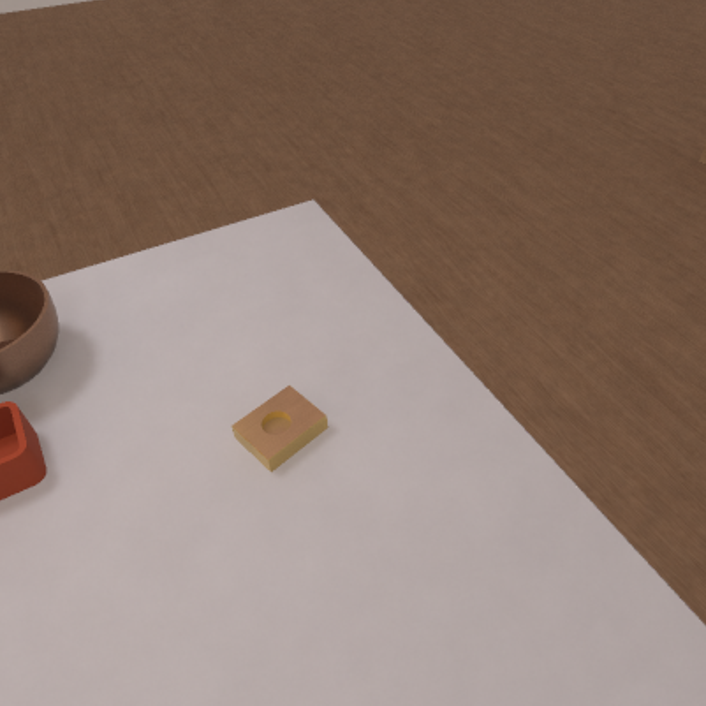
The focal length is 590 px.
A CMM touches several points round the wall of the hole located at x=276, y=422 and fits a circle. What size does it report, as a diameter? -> 26 millimetres.
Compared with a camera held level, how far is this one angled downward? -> 46 deg.
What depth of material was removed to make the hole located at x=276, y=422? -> 9 millimetres.
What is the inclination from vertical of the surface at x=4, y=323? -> 38 deg.
